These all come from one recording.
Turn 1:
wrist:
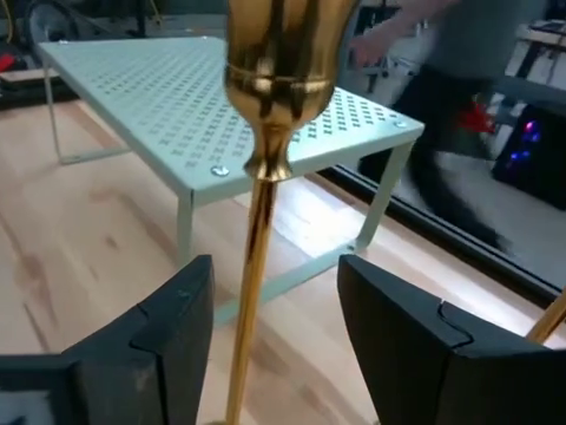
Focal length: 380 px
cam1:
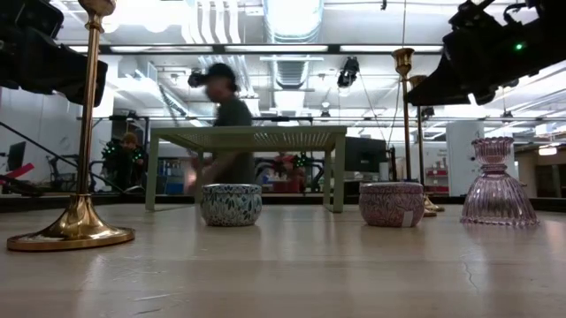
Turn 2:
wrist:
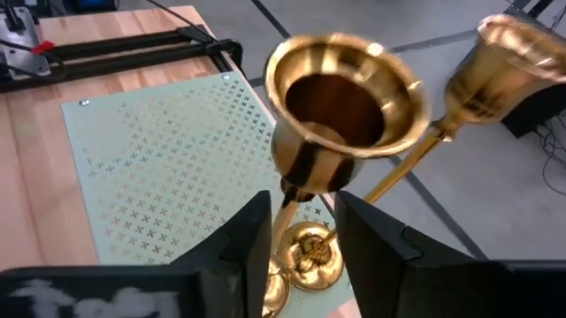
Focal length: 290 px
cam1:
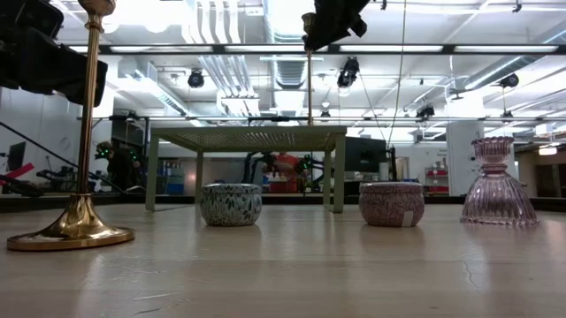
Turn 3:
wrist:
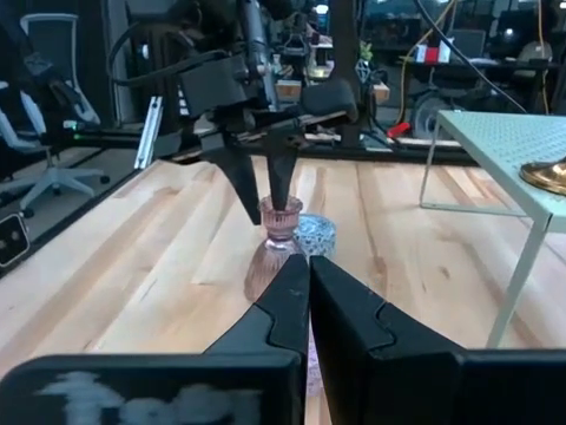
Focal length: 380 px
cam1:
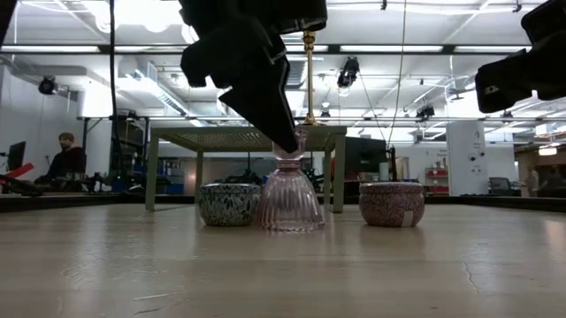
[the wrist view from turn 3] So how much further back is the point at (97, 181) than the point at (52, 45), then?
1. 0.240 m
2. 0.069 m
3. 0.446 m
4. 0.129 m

3

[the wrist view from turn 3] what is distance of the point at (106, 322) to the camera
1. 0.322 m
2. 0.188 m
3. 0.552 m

1

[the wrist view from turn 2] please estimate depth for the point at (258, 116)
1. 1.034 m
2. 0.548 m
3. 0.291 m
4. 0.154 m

2

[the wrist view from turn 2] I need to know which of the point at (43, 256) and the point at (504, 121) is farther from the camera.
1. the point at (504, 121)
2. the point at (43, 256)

1

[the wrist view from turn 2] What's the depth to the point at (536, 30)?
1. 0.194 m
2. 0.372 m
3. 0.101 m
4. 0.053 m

3

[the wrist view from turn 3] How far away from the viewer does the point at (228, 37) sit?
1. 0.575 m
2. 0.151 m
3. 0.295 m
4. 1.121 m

3

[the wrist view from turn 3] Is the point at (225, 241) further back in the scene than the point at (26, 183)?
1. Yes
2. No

2

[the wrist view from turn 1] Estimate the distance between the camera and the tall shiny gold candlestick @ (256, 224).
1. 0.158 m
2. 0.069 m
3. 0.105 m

3

